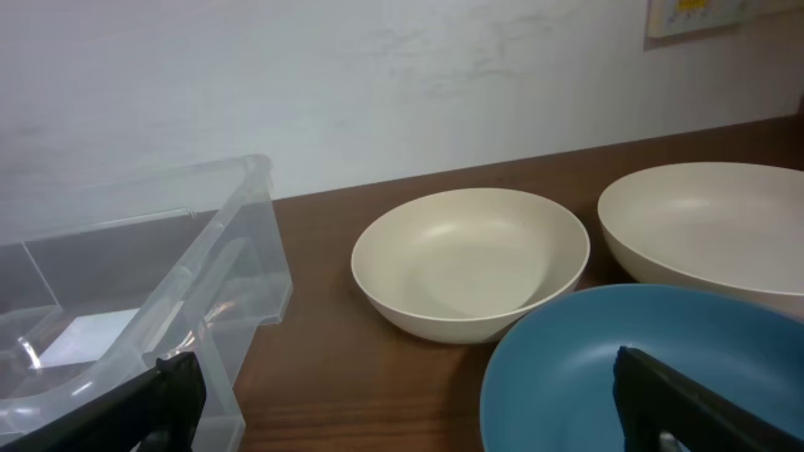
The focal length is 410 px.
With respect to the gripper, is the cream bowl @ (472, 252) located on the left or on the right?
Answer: right
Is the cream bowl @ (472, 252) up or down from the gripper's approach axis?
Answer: down
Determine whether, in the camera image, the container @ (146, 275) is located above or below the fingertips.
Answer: above
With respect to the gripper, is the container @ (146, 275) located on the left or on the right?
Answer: left
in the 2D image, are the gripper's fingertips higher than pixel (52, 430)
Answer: yes
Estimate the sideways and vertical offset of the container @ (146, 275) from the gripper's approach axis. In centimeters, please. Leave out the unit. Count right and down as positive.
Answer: -27.4, 16.0
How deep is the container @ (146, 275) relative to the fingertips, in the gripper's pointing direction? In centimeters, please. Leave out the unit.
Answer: 30.1
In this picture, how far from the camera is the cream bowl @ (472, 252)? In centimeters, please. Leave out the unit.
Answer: 41.8
